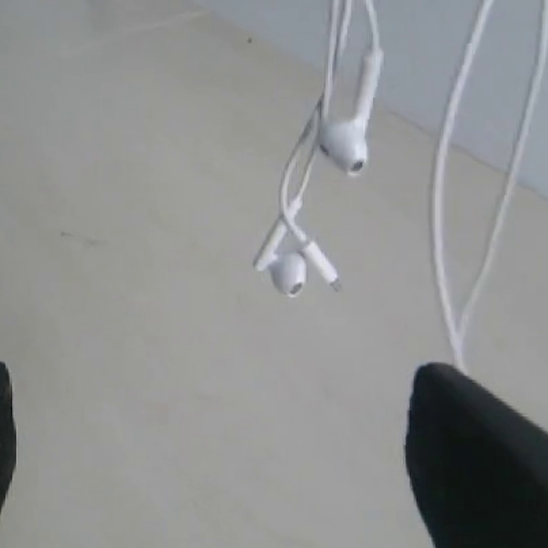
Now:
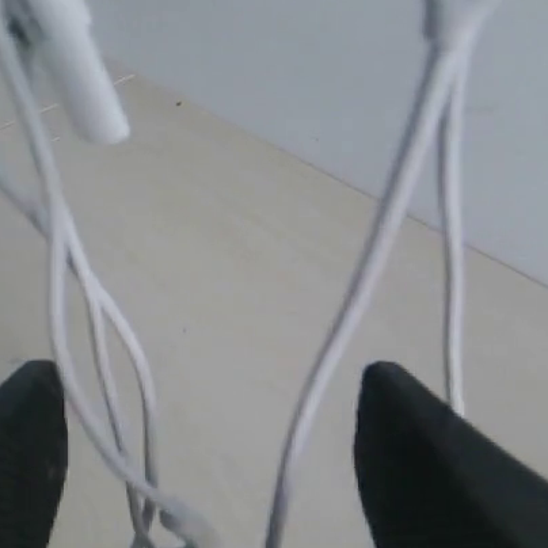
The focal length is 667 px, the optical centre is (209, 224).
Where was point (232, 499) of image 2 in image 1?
[292, 371]
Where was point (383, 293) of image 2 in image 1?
[440, 218]
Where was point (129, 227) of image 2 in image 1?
[198, 143]
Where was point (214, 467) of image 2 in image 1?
[276, 344]
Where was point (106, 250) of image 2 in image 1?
[176, 160]
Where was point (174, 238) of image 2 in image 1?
[240, 155]
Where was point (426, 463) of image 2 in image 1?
on the gripper
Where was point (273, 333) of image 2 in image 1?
[333, 242]
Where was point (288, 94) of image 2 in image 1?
[361, 31]
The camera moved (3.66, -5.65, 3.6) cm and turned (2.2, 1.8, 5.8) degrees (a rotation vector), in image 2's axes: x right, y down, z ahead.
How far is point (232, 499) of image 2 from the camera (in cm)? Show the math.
Match in image 1: (292, 371)
Lens distortion: small
Without the rotation = (292, 371) rotated by (-2.2, -1.8, -5.8) degrees = (287, 389)
Disparity in y = 389 - 499 = -110 px
Pixels from centre = 389 - 224 = 165 px
Depth = (focal length × move down - pixels from centre × move ahead) / disparity = (667 × (-5.65) - 165 × 3.6) / (-110) = (-3768.55 - 594) / (-110) = -4362.55 / (-110) = 39.7 cm
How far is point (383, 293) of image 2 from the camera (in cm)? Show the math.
Match in image 1: (440, 218)
Lens distortion: small
Without the rotation = (440, 218) rotated by (-2.2, -1.8, -5.8) degrees = (416, 221)
Disparity in y = 221 - 293 = -72 px
Pixels from centre = 221 - 224 = -3 px
Depth = (focal length × move down - pixels from centre × move ahead) / disparity = (667 × (-5.65) - (-3) × 3.6) / (-72) = (-3768.55 - (-10.8)) / (-72) = -3757.75 / (-72) = 52.2 cm
